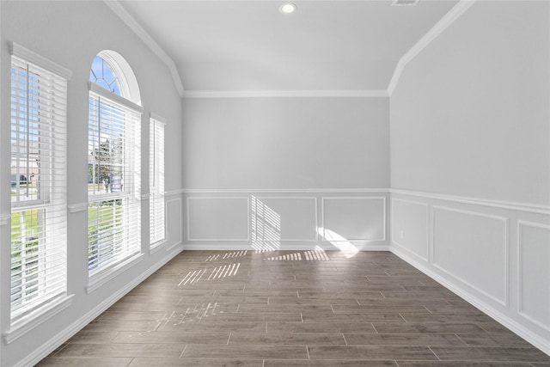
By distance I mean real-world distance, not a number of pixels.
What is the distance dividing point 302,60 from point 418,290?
320 centimetres

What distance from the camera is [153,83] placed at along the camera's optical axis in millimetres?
3795

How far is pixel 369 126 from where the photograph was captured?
491 cm

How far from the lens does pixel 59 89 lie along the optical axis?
2.21 m

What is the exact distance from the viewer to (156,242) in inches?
155

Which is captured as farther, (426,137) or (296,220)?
(296,220)

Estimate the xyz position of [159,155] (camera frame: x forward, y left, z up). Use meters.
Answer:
(4.13, 1.55, 0.37)

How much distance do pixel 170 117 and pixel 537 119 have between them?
13.3 ft

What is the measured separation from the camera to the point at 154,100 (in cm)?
383

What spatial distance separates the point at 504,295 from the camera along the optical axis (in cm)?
246

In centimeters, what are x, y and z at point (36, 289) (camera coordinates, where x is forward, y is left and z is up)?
(210, 162, -72)

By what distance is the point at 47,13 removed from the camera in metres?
2.06

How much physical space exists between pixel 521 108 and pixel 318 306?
7.40 feet

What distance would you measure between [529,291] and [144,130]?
386cm

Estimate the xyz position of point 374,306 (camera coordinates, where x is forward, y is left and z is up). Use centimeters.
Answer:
(281, -90, -112)

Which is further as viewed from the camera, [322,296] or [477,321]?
[322,296]

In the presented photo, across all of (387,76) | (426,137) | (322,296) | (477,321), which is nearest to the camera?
(477,321)

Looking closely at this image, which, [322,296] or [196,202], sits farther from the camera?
[196,202]

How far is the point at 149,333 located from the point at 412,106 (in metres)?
3.91

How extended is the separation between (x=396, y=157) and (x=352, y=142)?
0.70m

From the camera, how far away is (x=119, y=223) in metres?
3.17

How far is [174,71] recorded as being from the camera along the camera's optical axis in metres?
4.47

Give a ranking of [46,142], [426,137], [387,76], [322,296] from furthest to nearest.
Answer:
[387,76] > [426,137] > [322,296] > [46,142]
